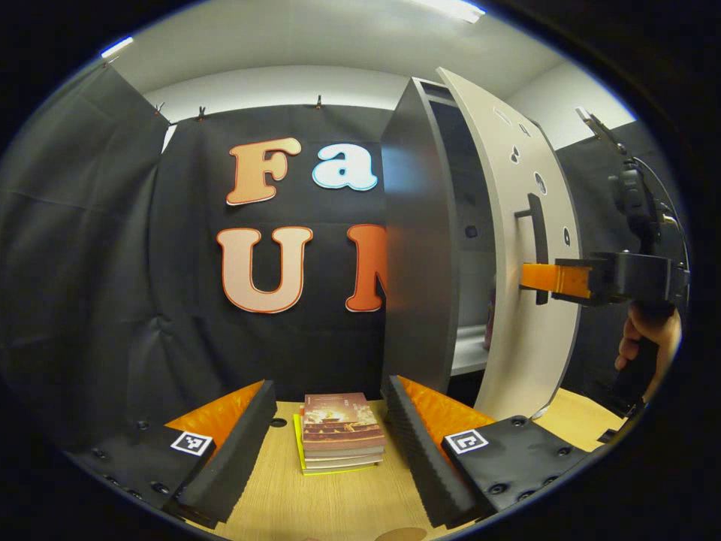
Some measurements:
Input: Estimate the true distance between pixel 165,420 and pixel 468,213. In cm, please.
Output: 129.6 cm
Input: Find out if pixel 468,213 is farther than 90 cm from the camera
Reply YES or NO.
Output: NO
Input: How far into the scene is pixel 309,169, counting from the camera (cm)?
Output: 77.6 cm
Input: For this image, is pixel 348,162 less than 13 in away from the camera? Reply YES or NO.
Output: NO
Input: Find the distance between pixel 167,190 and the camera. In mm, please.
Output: 648 mm
